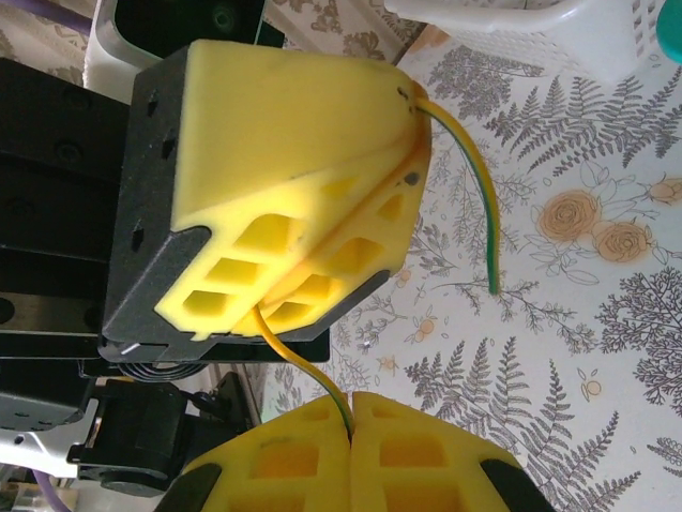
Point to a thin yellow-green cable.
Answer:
(301, 366)

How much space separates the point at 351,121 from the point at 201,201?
0.080 feet

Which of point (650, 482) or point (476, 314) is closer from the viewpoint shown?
point (650, 482)

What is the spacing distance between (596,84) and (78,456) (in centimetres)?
47.8

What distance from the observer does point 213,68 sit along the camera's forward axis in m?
0.064

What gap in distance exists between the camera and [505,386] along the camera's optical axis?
0.264m

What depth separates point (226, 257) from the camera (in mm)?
67

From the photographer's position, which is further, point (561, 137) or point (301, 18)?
point (301, 18)

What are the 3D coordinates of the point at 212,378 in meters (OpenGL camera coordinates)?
(-0.168, -0.161, -0.548)

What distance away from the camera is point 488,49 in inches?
15.47

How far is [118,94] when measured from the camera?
12.7 centimetres

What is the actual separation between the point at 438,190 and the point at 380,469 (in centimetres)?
35.1

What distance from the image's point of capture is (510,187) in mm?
330

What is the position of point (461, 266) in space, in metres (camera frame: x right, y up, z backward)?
(0.096, -0.008, -0.331)

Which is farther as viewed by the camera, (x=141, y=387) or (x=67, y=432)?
(x=141, y=387)

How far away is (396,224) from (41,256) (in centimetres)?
8.8

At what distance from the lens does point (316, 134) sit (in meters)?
0.061

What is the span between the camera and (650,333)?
8.66 inches
